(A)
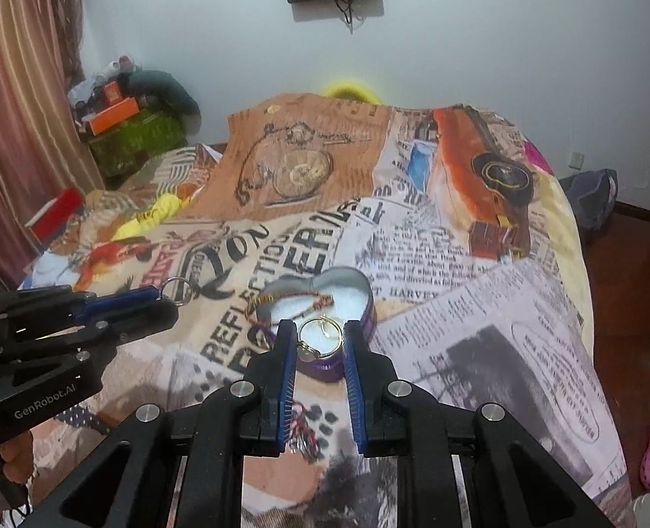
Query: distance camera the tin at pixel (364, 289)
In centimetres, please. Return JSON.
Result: {"answer_cm": 26}
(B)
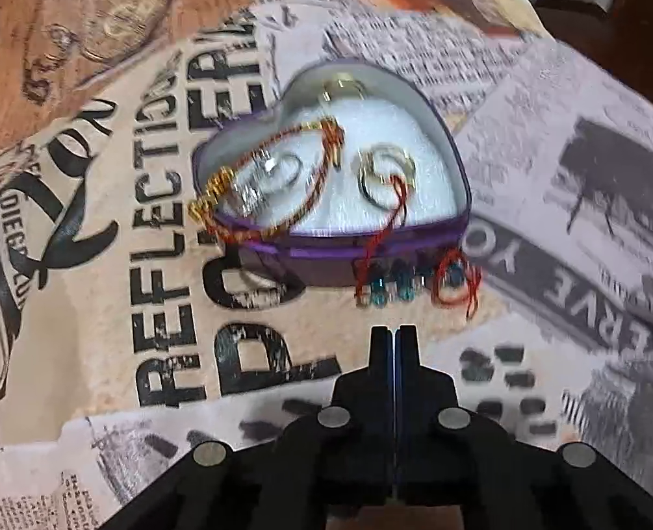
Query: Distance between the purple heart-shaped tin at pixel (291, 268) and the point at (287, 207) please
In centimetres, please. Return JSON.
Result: {"answer_cm": 2}
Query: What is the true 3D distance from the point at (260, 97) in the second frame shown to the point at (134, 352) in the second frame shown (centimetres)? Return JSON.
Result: {"answer_cm": 14}
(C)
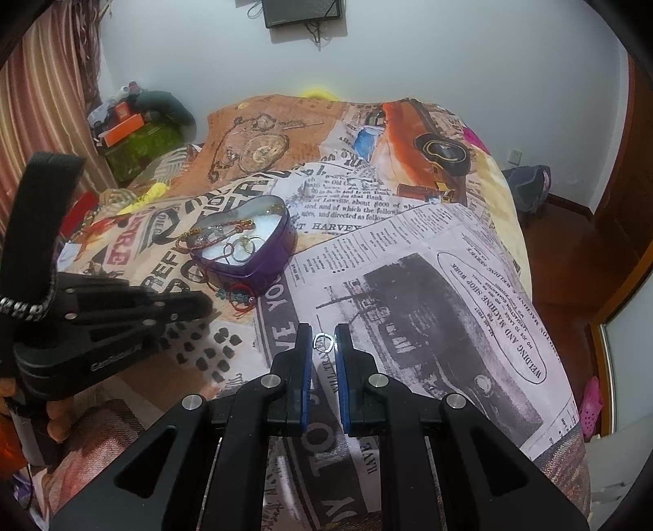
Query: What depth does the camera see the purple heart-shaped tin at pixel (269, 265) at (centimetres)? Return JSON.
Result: {"answer_cm": 20}
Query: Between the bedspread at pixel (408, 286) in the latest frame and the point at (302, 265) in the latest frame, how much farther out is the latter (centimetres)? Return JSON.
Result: {"answer_cm": 3}
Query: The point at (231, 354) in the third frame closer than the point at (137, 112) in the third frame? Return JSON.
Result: {"answer": true}
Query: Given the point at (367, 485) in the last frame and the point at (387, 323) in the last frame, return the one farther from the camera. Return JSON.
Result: {"answer": "point at (387, 323) in the last frame"}
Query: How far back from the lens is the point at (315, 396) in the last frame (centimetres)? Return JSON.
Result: {"answer_cm": 13}
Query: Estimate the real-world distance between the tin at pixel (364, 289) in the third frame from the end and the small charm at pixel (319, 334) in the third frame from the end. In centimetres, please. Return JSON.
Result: {"answer_cm": 6}
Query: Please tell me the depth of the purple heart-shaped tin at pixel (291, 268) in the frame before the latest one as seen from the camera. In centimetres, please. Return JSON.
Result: {"answer_cm": 14}
